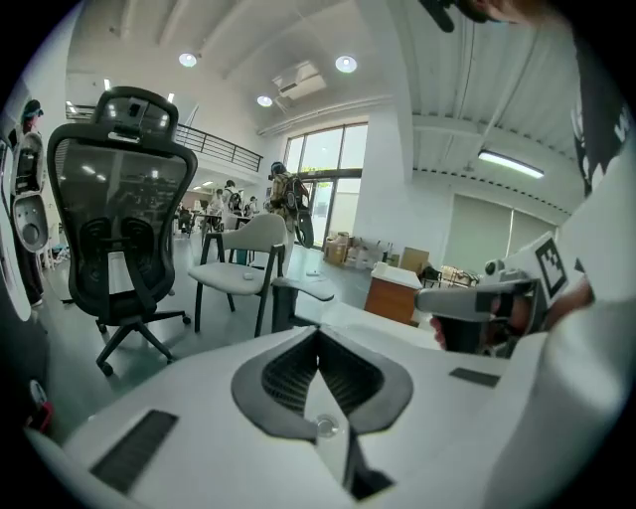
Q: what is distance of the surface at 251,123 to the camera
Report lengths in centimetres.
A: around 455.4cm
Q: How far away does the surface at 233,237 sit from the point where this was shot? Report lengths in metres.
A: around 0.922m
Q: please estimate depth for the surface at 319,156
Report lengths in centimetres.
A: around 461.1cm
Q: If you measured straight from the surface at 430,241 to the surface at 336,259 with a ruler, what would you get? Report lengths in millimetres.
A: around 2338mm
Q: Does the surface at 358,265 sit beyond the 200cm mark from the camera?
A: yes
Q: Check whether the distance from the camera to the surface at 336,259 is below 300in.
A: yes
